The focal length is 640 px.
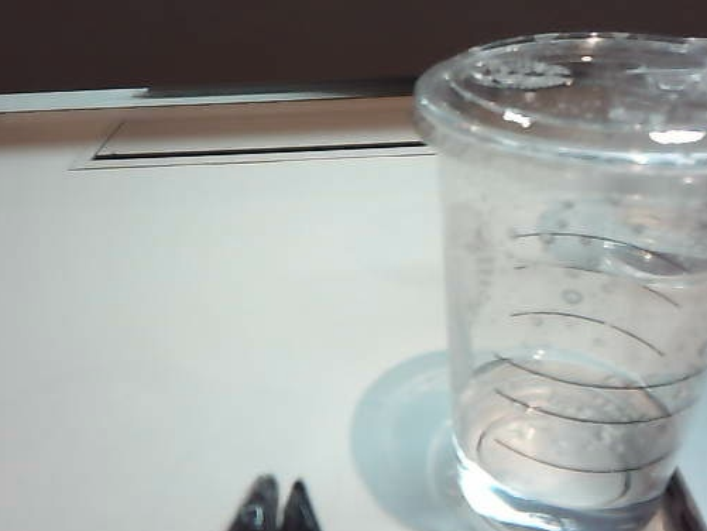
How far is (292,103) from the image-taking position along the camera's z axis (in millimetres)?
647

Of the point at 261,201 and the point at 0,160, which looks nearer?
the point at 261,201

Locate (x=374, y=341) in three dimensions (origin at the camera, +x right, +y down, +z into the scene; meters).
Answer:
(0.010, 0.037, 0.311)

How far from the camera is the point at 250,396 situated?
282 millimetres

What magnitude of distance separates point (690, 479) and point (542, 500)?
5.7cm

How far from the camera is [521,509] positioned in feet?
0.647

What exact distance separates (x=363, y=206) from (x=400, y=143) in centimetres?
12.4

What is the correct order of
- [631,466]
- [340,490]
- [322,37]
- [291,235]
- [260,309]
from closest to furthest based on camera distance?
[631,466], [340,490], [260,309], [291,235], [322,37]

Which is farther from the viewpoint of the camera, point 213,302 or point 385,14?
point 385,14

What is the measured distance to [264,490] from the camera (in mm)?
239

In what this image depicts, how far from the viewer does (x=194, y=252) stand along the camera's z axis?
39.4cm

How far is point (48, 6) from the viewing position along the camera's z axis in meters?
0.561

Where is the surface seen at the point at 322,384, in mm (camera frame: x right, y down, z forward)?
(-14, 53, 287)

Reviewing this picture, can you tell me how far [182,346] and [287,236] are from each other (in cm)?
11.7

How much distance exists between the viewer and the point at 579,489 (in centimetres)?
18.3

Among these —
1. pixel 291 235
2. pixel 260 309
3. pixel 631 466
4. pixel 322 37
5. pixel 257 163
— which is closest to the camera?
pixel 631 466

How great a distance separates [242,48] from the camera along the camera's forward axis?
58.6 cm

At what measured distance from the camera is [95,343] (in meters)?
0.319

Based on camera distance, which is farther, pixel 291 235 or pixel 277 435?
pixel 291 235

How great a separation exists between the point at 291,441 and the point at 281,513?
1.32 inches

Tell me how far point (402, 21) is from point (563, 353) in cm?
47.8

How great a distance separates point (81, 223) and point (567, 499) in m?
0.363

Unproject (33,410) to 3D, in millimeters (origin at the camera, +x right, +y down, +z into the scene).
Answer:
(-140, 63, 281)
